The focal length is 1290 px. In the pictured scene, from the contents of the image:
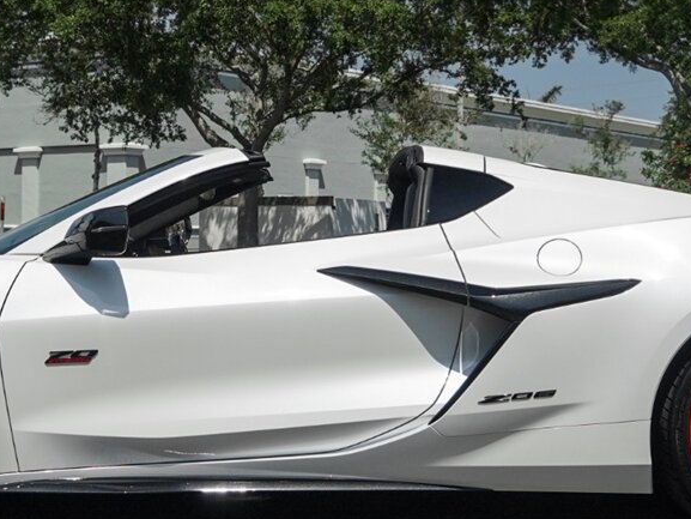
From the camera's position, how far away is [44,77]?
30849 millimetres

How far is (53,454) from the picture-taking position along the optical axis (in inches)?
163

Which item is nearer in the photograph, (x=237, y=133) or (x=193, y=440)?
(x=193, y=440)

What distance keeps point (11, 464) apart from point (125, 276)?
705 mm

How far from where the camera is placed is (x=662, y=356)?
4188mm

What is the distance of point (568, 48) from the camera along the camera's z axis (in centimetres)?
2853

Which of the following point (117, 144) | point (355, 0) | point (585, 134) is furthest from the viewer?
point (585, 134)

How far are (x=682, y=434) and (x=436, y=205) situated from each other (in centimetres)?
110

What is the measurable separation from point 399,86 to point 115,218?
23.6m

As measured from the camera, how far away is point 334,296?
4202mm

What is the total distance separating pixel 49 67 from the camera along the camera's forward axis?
26879 mm

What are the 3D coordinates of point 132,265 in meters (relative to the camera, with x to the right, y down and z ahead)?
(-0.71, 0.02, 4.28)

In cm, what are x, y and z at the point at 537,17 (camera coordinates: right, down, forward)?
(403, -510, 2721)

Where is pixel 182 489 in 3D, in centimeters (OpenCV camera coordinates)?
(-51, 72, 407)

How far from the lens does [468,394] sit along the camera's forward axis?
4.17 metres

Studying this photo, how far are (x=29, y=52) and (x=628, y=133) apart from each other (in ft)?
120

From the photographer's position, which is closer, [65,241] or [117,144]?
[65,241]

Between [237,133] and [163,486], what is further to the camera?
[237,133]

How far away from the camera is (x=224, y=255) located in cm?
432

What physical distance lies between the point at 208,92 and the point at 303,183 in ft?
47.5

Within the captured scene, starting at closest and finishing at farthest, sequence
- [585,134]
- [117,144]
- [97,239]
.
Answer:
[97,239]
[117,144]
[585,134]

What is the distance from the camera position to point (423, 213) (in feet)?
14.5

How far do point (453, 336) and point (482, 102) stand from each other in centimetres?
2432
